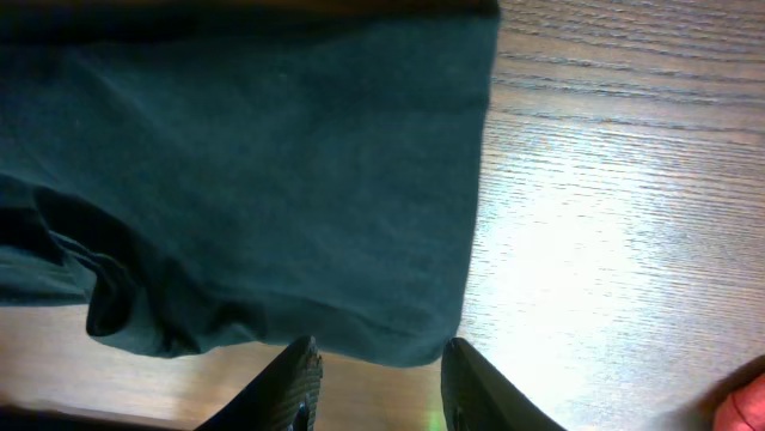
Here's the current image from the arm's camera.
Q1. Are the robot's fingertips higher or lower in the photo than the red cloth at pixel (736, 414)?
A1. higher

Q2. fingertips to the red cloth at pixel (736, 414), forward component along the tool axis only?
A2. 9.0 centimetres

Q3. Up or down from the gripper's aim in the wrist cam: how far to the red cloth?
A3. 13.3 centimetres down

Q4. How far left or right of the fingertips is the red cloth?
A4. 21.3 centimetres right

